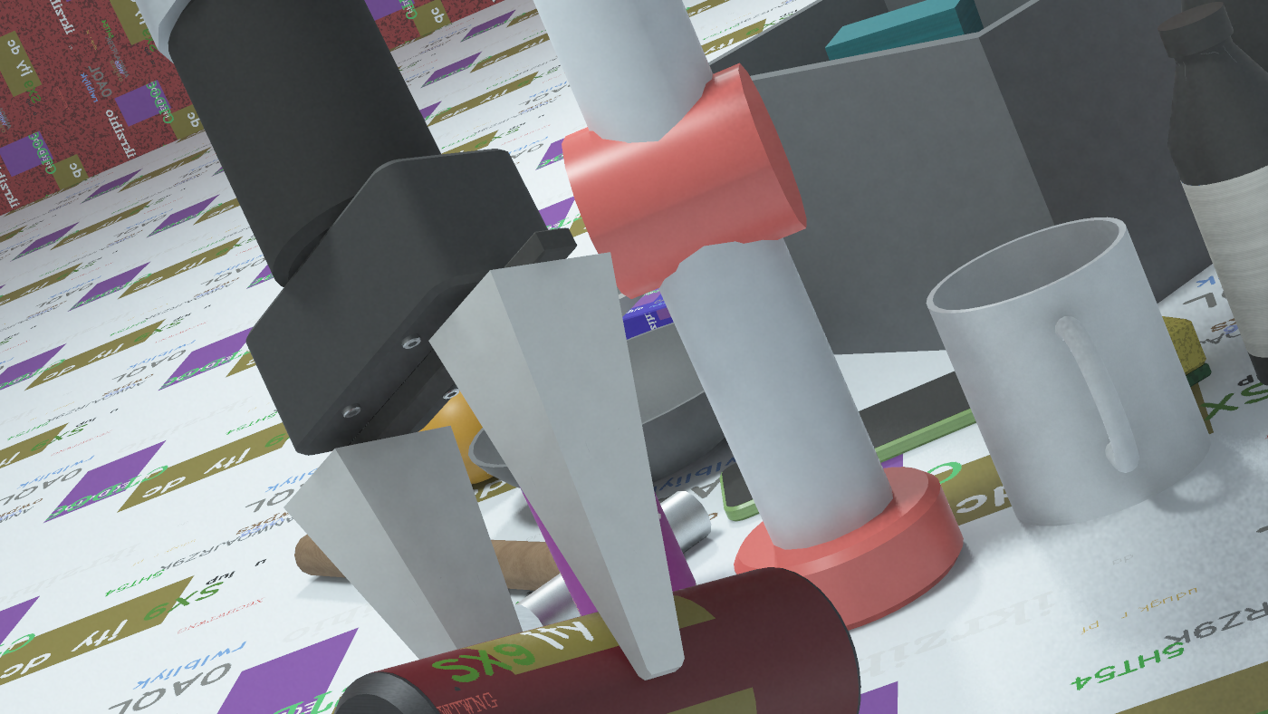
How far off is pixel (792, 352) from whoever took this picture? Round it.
Roughly 112 centimetres.
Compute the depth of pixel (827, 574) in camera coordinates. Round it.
About 112 centimetres from the camera.
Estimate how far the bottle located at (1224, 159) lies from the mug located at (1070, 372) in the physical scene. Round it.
About 12 centimetres, straight-line.
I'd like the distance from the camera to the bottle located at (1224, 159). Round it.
About 114 centimetres.
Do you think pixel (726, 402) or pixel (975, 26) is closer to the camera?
pixel (726, 402)
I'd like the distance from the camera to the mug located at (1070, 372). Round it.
Somewhere near 111 centimetres.
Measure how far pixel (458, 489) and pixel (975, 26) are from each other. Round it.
Roughly 90 centimetres in a straight line.
